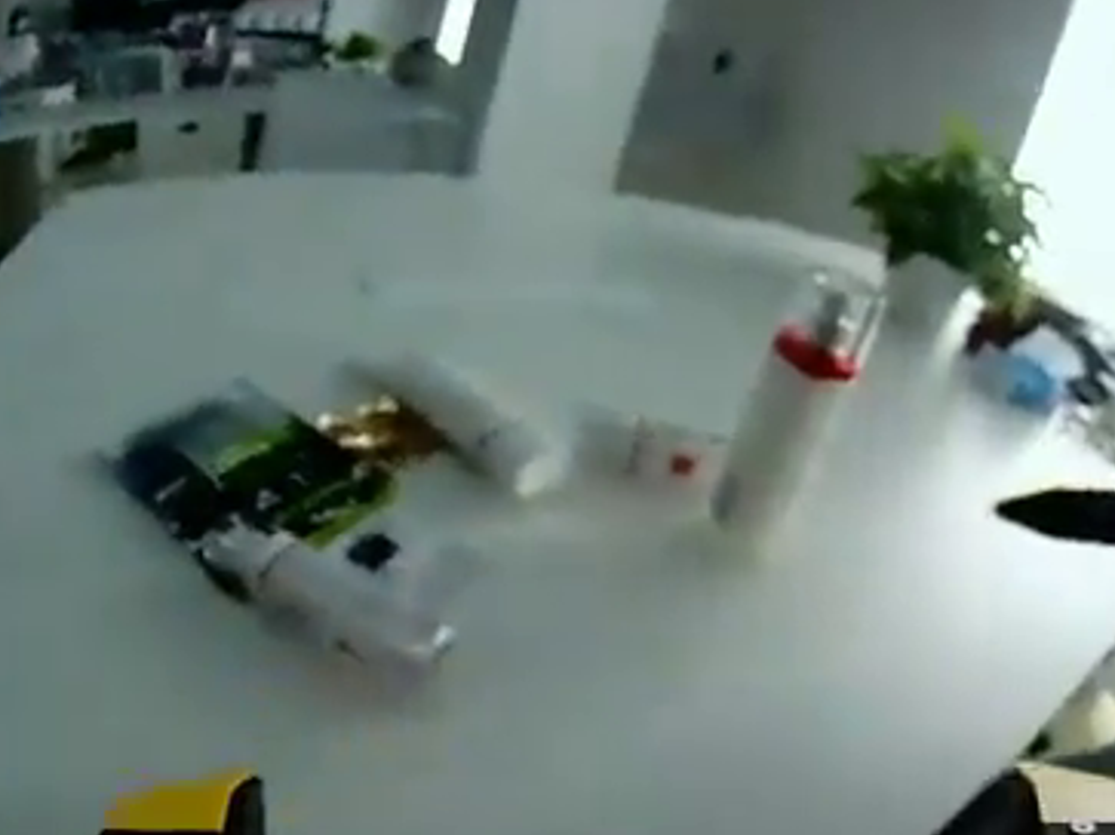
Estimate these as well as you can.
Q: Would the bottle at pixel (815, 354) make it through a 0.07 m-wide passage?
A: Yep
